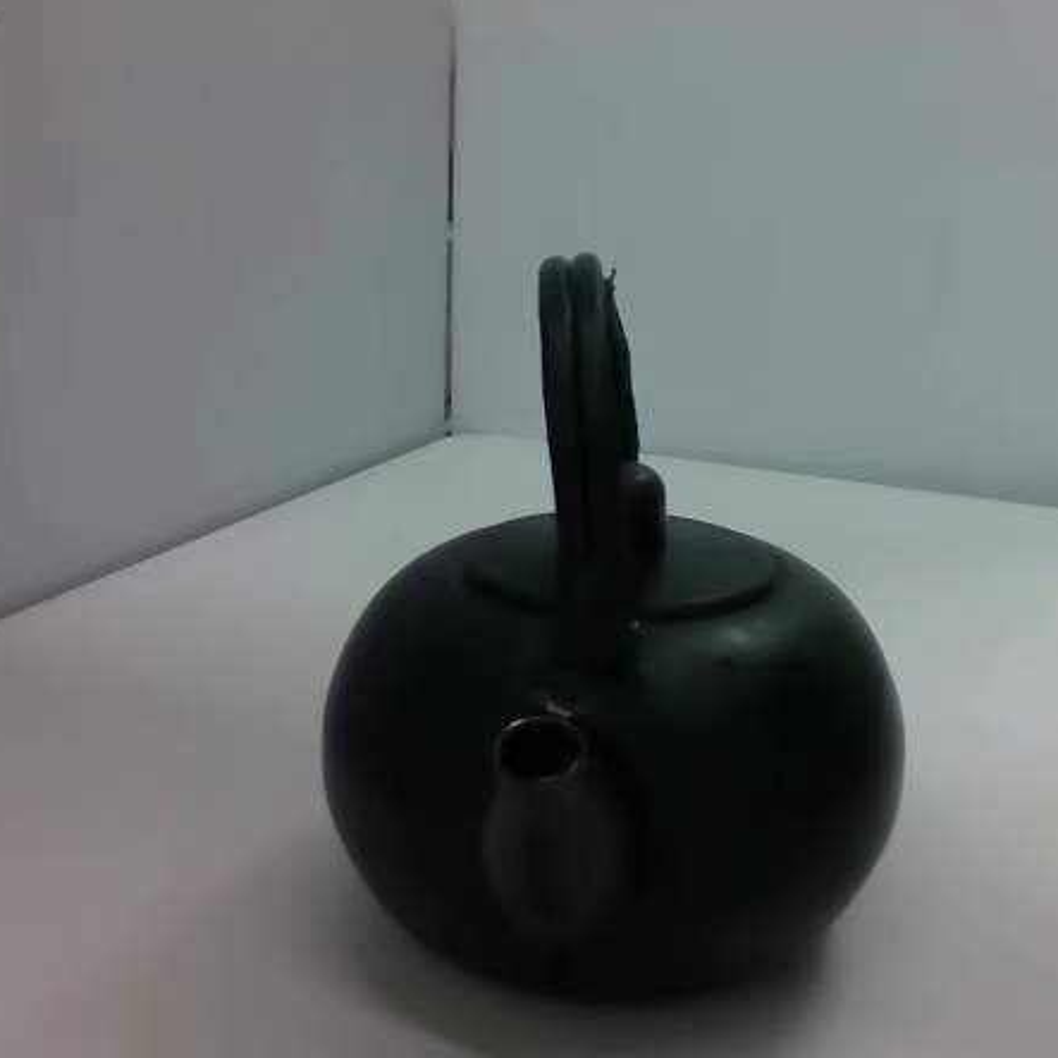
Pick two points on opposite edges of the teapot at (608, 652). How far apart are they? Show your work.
Actual size ≈ 12.1 cm
Edges: (424, 556), (896, 803)
Size in the image = √((896 - 424)² + (803 - 556)²) = 533 px
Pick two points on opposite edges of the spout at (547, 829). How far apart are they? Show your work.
Actual size ≈ 2.5 cm
Edges: (486, 829), (622, 829)
Size in the image = 622 - 486 = 136 px
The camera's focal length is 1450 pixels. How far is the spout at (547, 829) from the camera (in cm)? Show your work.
Distance = focal length · actual size / size in the image = 1450 · 2.5 / 136 = 26.7 cm
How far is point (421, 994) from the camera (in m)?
0.322
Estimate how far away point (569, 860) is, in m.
0.256
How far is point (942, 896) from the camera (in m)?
0.367
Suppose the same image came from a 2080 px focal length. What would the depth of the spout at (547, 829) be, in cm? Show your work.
Distance = focal length · actual size / size in the image = 2080 · 2.5 / 136 = 38.2 cm
